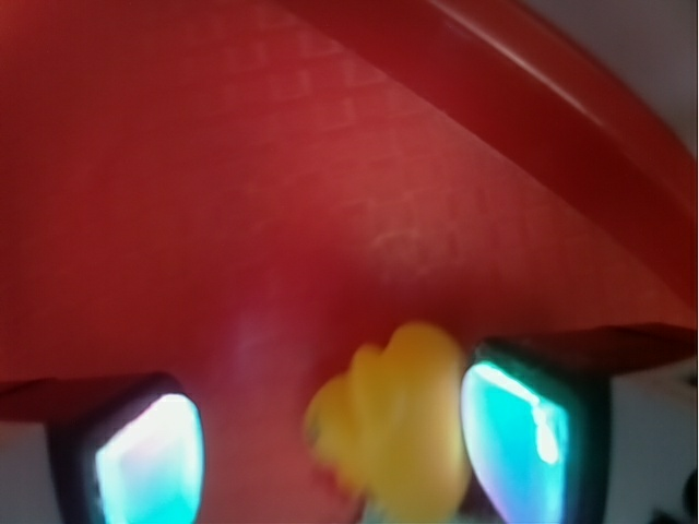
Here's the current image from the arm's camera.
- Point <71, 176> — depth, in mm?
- About 100 millimetres
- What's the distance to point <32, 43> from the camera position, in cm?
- About 9.8 centimetres
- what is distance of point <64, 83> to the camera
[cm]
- About 9.9 centimetres
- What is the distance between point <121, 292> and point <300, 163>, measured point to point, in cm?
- About 6.3 centimetres
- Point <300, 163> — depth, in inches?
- About 4.0 inches
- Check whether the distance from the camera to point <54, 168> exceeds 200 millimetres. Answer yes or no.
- No
